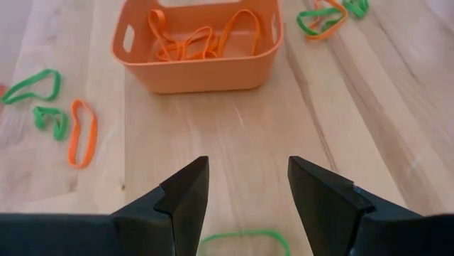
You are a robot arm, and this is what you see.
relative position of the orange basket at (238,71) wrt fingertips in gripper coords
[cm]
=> left: 0.2 / up: 3.4 / forward: 11.5
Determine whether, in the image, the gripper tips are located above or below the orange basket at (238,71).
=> below
